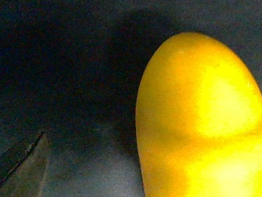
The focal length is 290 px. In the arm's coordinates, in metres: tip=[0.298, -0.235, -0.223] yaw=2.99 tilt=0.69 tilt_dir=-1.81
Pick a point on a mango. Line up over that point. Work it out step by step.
Mango: pixel (213, 145)
Spot straight below the gripper: (161, 133)
Gap right in the picture ≈ 0.016 m
Gap up in the picture ≈ -0.004 m
Picture right, in the arm's axes = (cos(yaw), sin(yaw)) = (cos(2.99), sin(2.99)) = (-0.989, 0.151)
Picture up, in the arm's axes = (-sin(yaw), cos(yaw)) = (-0.151, -0.989)
Move = gap right · picture right + gap up · picture up = 0.016 · (-0.989, 0.151) + (-0.004) · (-0.151, -0.989) = (-0.015, 0.006) m
New position = tip + move = (0.298, -0.235) + (-0.015, 0.006) = (0.283, -0.229) m
Distance to move = √((-0.015)² + 0.006²) = 0.016 m
Lined up before the move (within 0.02 m)? 0.016 < 0.02, so yes
